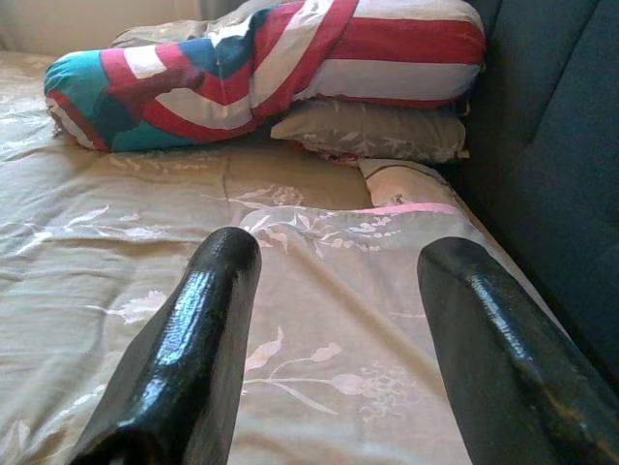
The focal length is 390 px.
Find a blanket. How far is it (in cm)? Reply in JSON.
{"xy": [411, 52], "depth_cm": 71.8}
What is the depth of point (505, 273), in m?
0.079
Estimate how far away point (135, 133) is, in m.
0.790
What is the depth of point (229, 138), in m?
0.857
